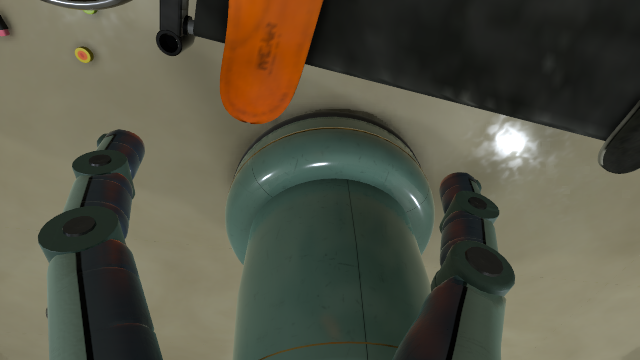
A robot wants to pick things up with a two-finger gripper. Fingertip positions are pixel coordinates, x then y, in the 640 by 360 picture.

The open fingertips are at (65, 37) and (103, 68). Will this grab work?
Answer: Yes

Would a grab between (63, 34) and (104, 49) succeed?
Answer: No

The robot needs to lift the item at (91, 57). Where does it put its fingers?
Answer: [[73, 40], [94, 67]]

